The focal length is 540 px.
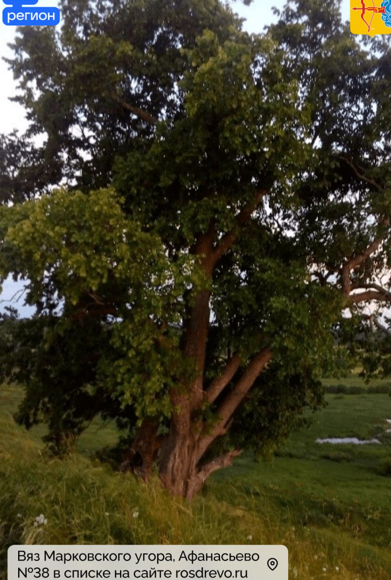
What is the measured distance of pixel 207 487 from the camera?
18488mm

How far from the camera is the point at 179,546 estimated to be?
15.8 feet

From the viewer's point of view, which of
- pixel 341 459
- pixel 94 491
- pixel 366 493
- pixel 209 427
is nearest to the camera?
pixel 94 491

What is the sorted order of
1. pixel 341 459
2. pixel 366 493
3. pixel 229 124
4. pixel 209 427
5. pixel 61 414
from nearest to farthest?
pixel 229 124 → pixel 209 427 → pixel 61 414 → pixel 366 493 → pixel 341 459

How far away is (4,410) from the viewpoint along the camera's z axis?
2653 centimetres

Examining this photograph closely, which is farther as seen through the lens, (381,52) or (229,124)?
(381,52)

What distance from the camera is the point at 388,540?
19.6 m

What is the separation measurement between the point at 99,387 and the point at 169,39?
956cm

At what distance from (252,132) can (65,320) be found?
5.60 metres

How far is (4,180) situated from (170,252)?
5524mm

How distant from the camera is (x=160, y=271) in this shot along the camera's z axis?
34.9 ft

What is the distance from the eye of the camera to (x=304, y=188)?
1463cm

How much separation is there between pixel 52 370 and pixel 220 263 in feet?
19.1

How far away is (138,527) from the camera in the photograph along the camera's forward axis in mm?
5127

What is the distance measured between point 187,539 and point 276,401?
10.6 meters

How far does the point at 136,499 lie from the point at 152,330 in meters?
5.28

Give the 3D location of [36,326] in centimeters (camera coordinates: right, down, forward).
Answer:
(-450, 102, 1525)

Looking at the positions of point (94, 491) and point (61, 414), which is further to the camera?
point (61, 414)

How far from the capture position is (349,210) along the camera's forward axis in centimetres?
1341

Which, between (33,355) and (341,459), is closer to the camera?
(33,355)

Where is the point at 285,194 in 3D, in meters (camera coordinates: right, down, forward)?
(2.16, -2.29, 12.93)

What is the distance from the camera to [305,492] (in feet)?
89.3

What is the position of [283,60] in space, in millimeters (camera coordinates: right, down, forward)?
(2027, -5280, 12374)
